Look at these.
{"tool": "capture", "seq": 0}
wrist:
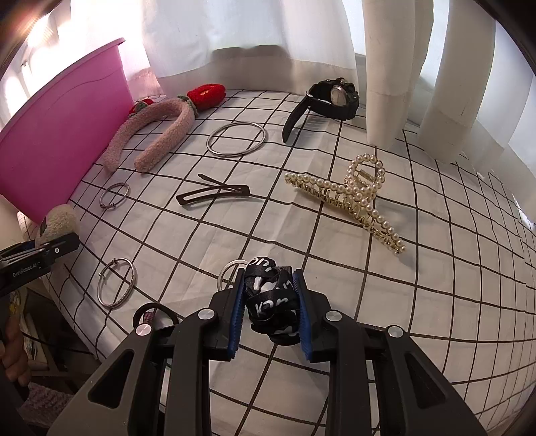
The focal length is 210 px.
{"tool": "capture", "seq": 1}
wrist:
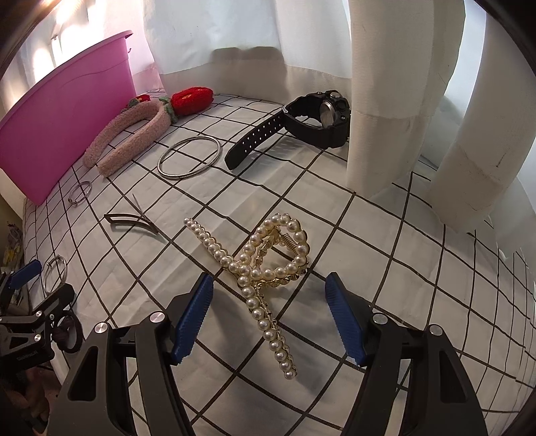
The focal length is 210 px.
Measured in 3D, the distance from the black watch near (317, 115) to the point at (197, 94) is 17.5 centimeters.
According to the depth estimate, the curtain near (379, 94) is 9.3 centimeters from the camera.
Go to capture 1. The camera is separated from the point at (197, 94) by 24.0 centimeters.
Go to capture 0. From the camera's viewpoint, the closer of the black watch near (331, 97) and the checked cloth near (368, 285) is the checked cloth.
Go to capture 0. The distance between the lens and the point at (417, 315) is 11.5 centimeters.
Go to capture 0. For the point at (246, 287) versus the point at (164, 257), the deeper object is the point at (164, 257).
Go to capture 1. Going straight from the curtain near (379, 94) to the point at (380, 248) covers 10.6 centimeters.
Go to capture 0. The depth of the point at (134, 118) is 25.9 centimeters.
